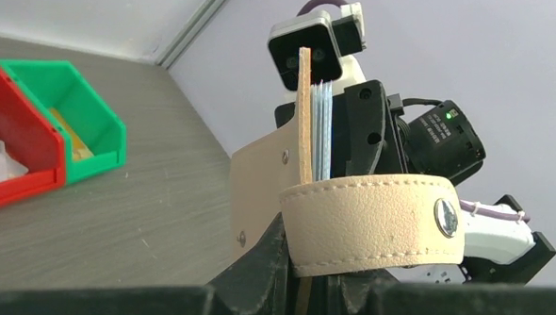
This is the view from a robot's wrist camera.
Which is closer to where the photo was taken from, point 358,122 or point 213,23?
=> point 358,122
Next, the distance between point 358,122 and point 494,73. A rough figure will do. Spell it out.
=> sixty-seven centimetres
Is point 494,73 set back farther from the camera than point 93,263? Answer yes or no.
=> yes
